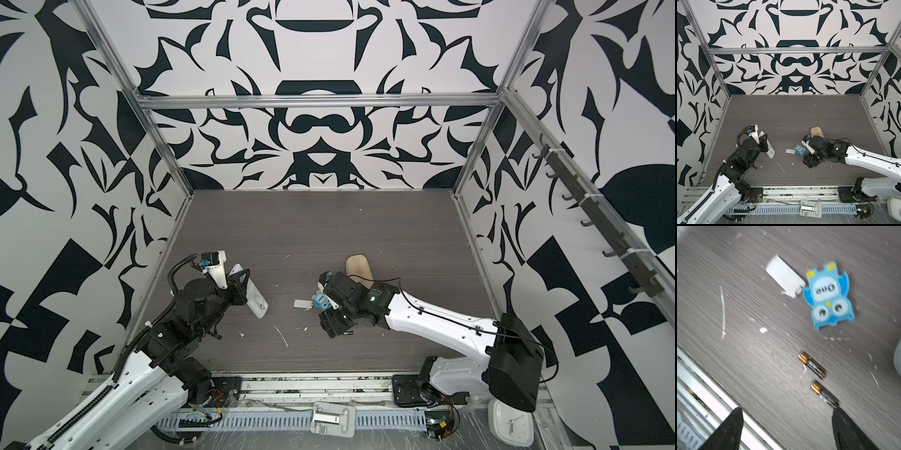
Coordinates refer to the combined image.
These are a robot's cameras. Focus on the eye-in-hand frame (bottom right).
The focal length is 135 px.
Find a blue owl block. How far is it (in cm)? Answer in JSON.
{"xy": [828, 298], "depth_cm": 16.3}
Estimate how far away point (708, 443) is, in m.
0.063
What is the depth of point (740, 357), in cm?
21.5
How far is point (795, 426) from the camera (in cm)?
20.0
